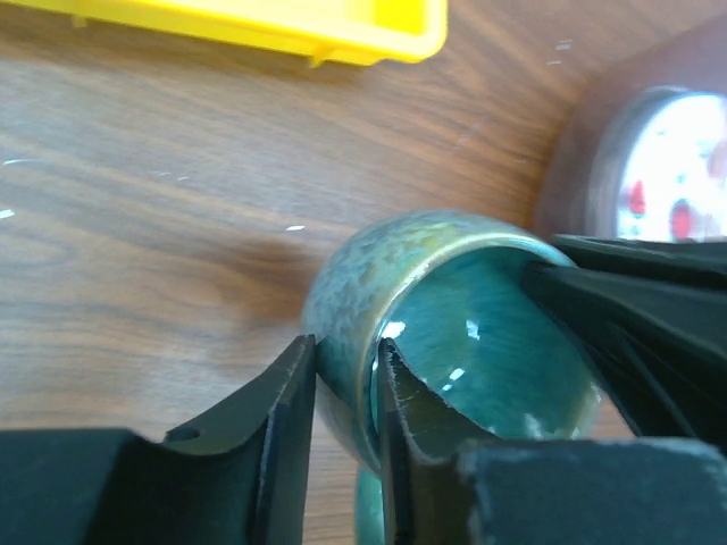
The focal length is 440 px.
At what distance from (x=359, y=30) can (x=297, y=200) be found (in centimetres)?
10.6

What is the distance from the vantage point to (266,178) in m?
0.28

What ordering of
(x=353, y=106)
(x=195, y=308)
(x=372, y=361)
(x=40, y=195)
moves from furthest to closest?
(x=353, y=106)
(x=195, y=308)
(x=40, y=195)
(x=372, y=361)

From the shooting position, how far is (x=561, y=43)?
15.39 inches

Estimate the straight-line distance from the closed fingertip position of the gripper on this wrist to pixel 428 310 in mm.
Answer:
44

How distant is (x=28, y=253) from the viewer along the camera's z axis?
223mm

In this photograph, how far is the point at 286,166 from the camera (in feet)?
0.93

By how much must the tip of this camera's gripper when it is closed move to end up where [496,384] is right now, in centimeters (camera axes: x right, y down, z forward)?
(5.8, 1.9, 2.8)

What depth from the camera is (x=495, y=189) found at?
14.39 inches

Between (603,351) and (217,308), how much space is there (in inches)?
8.31

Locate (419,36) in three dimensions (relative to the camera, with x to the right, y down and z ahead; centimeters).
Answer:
(2.8, -13.7, 25.1)

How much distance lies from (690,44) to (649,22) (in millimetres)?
117

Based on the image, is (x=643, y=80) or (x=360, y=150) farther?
(x=643, y=80)

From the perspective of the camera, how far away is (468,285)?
0.18 metres

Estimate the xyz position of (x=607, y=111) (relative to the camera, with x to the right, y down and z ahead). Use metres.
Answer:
(0.186, -0.130, 0.346)

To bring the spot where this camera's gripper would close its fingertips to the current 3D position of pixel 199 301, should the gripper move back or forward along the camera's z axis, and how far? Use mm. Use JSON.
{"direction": "forward", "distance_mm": 115}

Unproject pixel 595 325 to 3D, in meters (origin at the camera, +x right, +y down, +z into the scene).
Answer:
(0.069, 0.015, 0.134)

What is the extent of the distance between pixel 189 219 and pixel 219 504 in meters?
0.23

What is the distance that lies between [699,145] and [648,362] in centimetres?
35.3

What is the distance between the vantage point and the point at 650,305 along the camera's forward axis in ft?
0.36

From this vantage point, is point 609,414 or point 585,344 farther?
point 609,414

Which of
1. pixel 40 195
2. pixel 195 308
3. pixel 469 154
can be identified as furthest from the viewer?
pixel 469 154

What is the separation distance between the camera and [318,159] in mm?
292

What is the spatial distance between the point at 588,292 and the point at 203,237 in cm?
21.2

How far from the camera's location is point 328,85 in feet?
0.96

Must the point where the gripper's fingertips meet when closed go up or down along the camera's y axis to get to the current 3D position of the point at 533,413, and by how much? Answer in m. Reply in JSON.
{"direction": "down", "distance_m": 0.027}

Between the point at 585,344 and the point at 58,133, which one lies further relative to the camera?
the point at 58,133
